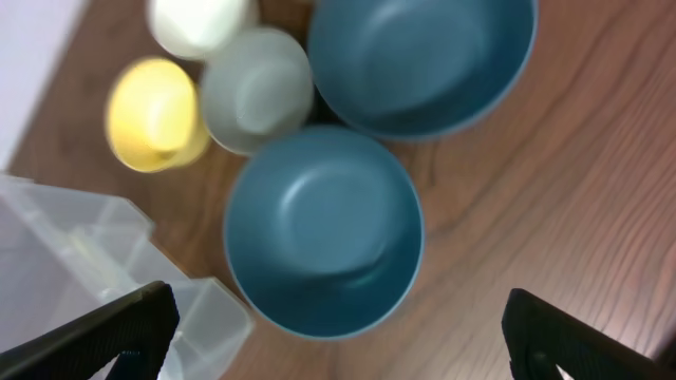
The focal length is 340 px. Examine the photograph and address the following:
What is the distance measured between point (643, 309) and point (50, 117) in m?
0.677

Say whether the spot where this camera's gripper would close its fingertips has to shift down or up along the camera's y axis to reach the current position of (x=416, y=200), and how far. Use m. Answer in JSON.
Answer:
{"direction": "up", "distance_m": 0.026}

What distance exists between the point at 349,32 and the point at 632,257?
0.296m

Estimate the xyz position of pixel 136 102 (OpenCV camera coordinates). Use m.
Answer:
(-0.226, -0.098, 0.388)

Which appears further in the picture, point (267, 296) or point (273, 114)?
point (273, 114)

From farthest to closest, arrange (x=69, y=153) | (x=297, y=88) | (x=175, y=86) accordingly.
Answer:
(x=69, y=153), (x=175, y=86), (x=297, y=88)

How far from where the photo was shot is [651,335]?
0.248 metres

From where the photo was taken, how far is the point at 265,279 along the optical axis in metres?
0.307

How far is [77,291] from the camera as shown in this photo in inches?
16.47

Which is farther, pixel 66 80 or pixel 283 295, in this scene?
pixel 66 80

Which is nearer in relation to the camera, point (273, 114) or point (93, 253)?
point (93, 253)

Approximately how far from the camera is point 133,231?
1.229 ft

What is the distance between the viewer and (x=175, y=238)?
1.269 ft

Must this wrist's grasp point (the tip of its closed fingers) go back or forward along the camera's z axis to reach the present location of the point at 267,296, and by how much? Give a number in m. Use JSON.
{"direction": "forward", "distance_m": 0.201}

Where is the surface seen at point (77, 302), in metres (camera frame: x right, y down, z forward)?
(-0.319, 0.141, 0.420)

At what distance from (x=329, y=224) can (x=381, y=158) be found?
8.5 centimetres

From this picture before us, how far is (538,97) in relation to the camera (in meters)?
0.276

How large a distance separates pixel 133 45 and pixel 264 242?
305 millimetres

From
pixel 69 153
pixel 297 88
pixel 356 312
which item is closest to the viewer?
pixel 356 312

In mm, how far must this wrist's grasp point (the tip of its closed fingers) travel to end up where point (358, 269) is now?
228

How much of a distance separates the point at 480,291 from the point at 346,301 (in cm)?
11.3

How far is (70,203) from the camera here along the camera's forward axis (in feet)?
1.061

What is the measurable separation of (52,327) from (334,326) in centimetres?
39.3

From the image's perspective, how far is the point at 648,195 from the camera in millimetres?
251

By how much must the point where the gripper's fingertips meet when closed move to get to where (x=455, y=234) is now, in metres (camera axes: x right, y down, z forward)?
(0.104, 0.005, 0.198)

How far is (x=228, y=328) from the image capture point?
0.353 metres

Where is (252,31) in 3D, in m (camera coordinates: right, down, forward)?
(-0.087, -0.167, 0.361)
